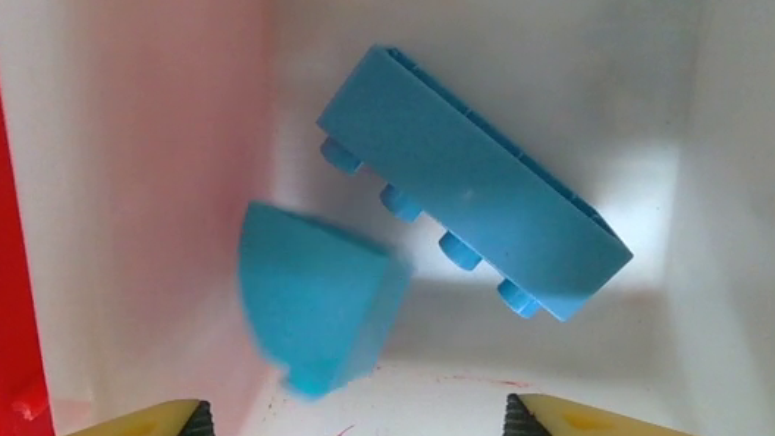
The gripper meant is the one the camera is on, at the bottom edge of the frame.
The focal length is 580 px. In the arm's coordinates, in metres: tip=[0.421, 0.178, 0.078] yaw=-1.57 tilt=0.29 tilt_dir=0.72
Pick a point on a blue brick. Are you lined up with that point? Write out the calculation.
Blue brick: pixel (392, 118)
Spot straight below the gripper: (389, 322)
Offset right in the picture ~ 0.002 m
Offset up in the picture ~ 0.048 m
Picture right, in the arm's axes = (cos(yaw), sin(yaw)) = (cos(-1.57), sin(-1.57)) = (0.001, -1.000)
Picture up, in the arm's axes = (-sin(yaw), cos(yaw)) = (1.000, 0.001)
Move = offset right * picture right + offset up * picture up = 0.002 * (0.001, -1.000) + 0.048 * (1.000, 0.001) = (0.048, -0.002) m
Target = tip + move = (0.421, 0.178) + (0.048, -0.002) = (0.469, 0.176) m
Length of the move = sqrt(0.048**2 + (-0.002)**2) = 0.048 m
Lined up (within 0.02 m)? 0.048 >= 0.02, so no
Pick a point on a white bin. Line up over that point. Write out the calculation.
White bin: pixel (617, 6)
Spot straight below the gripper: (389, 322)
Offset right in the picture ~ 0.049 m
Offset up in the picture ~ 0.070 m
Picture right, in the arm's axes = (cos(yaw), sin(yaw)) = (cos(-1.57), sin(-1.57)) = (0.001, -1.000)
Picture up, in the arm's axes = (-sin(yaw), cos(yaw)) = (1.000, 0.001)
Move = offset right * picture right + offset up * picture up = 0.049 * (0.001, -1.000) + 0.070 * (1.000, 0.001) = (0.070, -0.049) m
Target = tip + move = (0.421, 0.178) + (0.070, -0.049) = (0.491, 0.129) m
Length of the move = sqrt(0.070**2 + (-0.049)**2) = 0.085 m
Lined up to begin with (within 0.02 m)? 0.085 >= 0.02, so no
